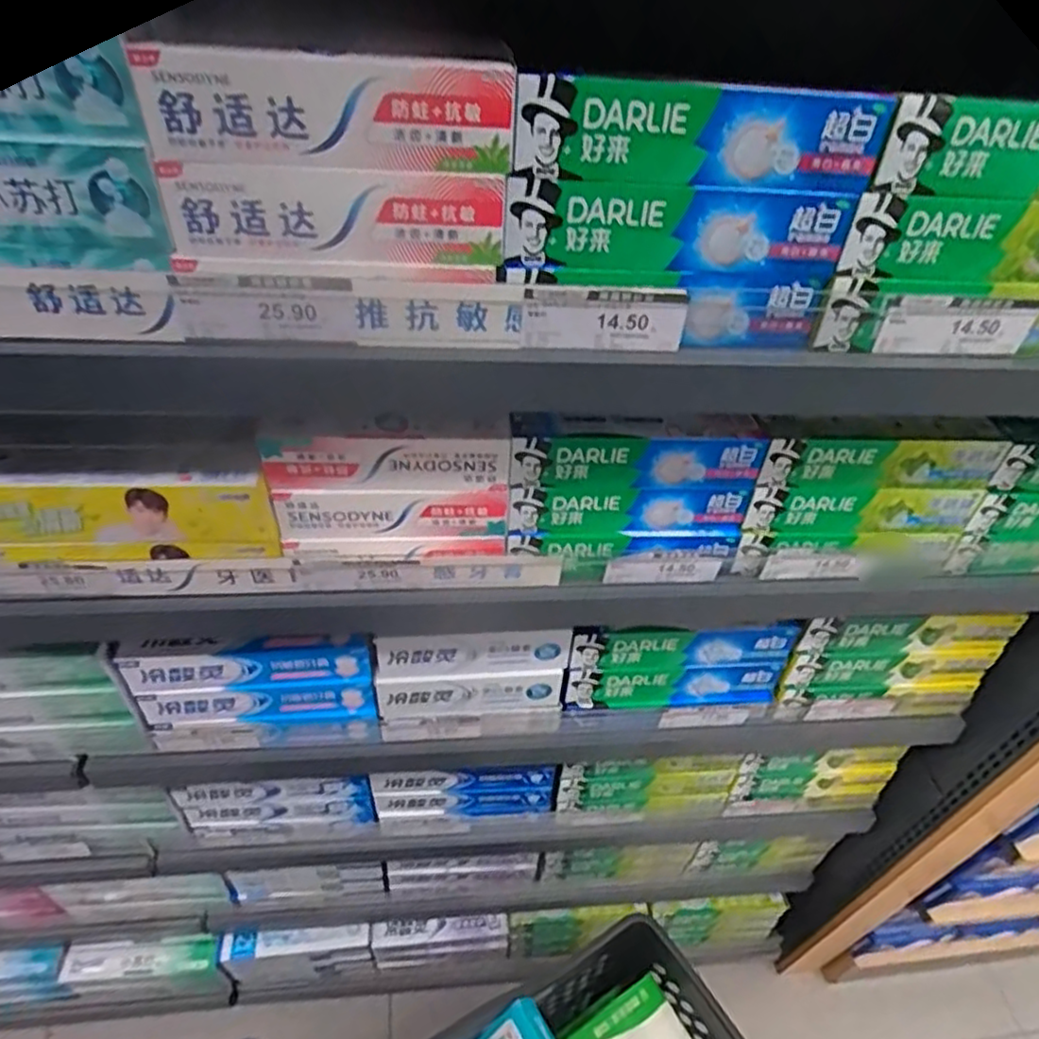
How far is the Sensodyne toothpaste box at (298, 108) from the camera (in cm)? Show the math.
Opposite edges: (138, 100), (513, 117)
Actual span ~ 18.3 cm
Span in the image = sqrt((513 - 138)**2 + (117 - 100)**2) = 375 px
Focal length ~ 670 px
Depth = focal length * actual span / span in the image = 670 * 18.3 / 375 = 32.7 cm
